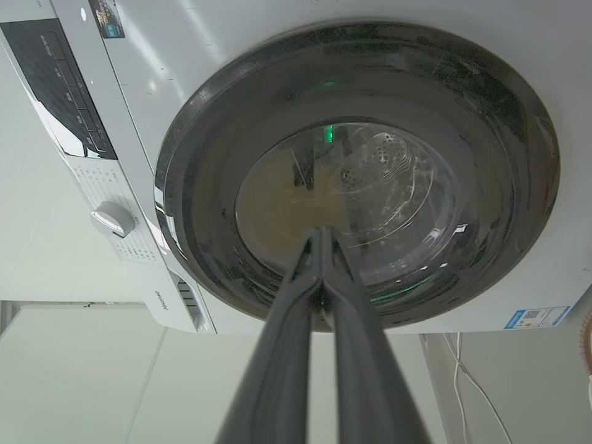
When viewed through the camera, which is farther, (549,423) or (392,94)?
(549,423)

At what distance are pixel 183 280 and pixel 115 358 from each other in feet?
3.63

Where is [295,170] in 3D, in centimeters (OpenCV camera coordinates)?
(-0.1, -6.9, 40.9)

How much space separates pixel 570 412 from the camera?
1.845ft

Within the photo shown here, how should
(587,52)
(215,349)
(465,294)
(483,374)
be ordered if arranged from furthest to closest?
(215,349) > (483,374) > (465,294) > (587,52)

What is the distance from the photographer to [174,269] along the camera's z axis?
52.9cm

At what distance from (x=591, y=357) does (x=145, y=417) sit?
1419 mm

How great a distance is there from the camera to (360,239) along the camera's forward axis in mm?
505

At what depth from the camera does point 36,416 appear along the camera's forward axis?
1197mm

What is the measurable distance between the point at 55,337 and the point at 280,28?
1707 mm

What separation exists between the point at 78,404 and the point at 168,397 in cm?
34.3

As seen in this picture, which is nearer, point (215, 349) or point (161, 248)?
point (161, 248)

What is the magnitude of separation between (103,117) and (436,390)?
152.1 cm

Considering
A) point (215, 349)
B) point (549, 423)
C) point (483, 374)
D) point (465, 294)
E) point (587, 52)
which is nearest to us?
point (587, 52)

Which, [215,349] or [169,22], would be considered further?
[215,349]

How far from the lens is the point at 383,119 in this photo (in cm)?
30.3

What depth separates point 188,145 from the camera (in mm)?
330

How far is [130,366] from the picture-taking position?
52.38 inches

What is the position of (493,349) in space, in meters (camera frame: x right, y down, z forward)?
(0.585, 0.380, 0.857)

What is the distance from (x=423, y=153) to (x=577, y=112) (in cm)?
17.5

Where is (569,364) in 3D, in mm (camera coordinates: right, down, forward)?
(560, 294, 568)

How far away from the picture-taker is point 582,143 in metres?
0.34

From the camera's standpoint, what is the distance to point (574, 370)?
55.4 cm
